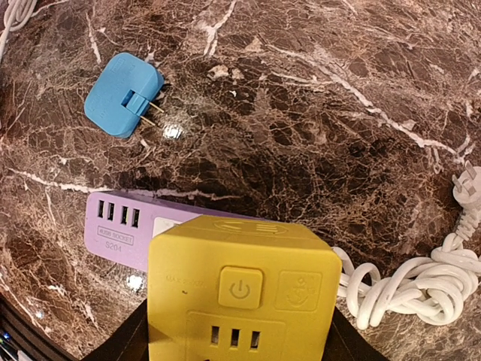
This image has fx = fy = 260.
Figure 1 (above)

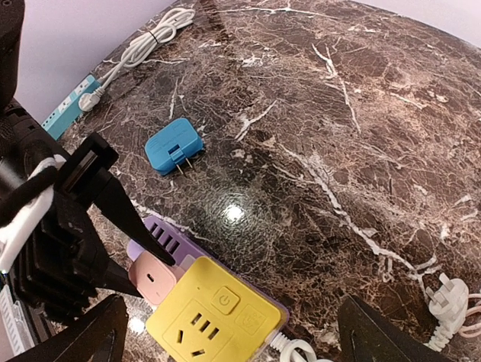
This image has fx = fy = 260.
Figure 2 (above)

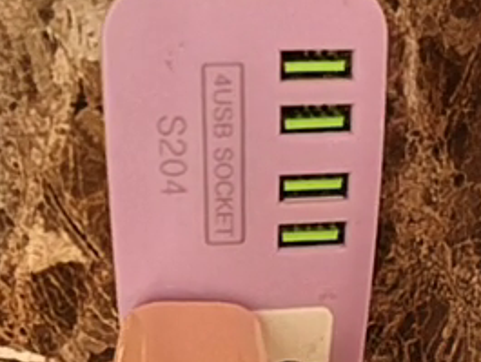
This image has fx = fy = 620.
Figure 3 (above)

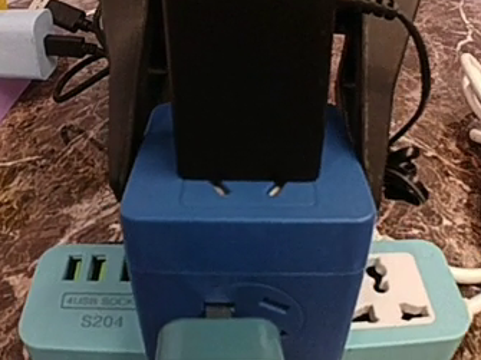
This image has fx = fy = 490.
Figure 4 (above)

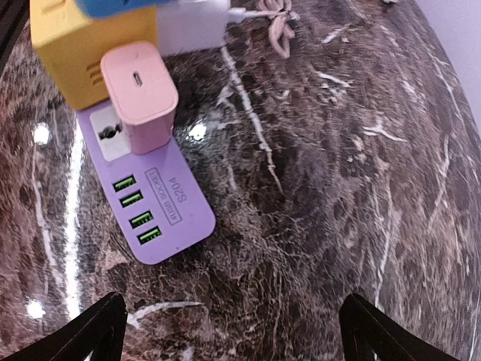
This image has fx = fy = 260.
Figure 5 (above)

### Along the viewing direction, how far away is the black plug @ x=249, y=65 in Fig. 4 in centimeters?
10.0

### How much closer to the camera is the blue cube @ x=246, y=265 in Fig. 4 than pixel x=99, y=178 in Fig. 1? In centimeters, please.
9.3

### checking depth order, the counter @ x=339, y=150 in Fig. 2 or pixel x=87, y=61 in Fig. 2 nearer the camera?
counter @ x=339, y=150 in Fig. 2

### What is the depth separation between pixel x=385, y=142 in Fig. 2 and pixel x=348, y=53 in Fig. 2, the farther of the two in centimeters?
7.0

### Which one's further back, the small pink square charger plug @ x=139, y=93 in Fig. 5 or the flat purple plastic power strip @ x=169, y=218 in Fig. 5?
flat purple plastic power strip

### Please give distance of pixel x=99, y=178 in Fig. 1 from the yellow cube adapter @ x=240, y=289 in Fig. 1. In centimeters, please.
18.4

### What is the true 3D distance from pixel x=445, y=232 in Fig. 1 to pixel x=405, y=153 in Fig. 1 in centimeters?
7.6

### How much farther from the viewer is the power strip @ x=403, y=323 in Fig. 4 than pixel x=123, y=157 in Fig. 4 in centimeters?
2.4

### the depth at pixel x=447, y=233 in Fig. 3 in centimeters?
15.6

